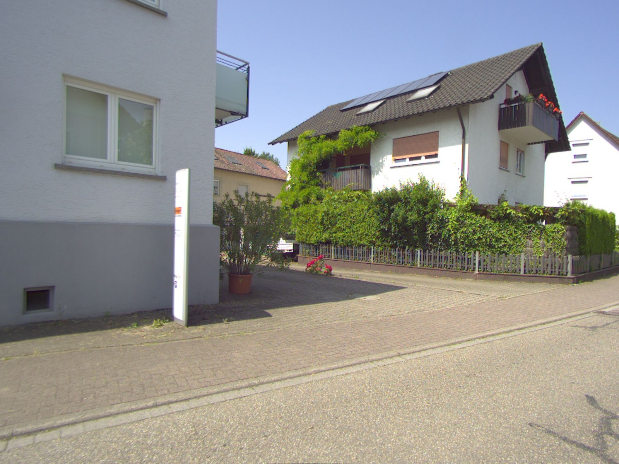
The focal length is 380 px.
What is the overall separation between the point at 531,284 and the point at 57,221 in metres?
12.0

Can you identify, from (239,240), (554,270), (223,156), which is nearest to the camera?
(239,240)

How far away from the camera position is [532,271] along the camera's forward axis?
12.7 m

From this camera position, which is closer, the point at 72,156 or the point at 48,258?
the point at 48,258

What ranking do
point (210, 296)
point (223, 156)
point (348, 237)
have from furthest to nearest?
point (223, 156)
point (348, 237)
point (210, 296)

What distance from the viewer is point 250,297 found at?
7.97m

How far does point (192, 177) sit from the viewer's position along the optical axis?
7204 millimetres

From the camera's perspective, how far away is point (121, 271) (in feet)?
20.6

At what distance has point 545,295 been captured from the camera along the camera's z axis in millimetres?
9580

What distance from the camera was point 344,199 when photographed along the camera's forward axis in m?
17.6

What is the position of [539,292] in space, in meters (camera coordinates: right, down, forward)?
(6.09, 1.55, 10.05)

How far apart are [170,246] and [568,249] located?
13.2 meters

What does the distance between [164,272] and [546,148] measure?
2512 centimetres

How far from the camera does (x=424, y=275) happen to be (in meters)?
13.3

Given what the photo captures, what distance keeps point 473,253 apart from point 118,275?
36.8 feet

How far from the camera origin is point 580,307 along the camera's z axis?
27.2 feet

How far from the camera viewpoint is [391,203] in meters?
14.9

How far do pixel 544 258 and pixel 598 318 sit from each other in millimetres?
6039

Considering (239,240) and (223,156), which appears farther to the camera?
(223,156)

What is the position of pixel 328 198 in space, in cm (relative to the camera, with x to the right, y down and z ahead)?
(91, -156, 1835)

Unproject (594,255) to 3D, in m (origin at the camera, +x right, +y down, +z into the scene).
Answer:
(11.38, 0.92, 15.17)

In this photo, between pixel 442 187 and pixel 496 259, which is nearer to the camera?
pixel 496 259

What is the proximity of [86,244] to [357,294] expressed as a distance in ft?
18.6
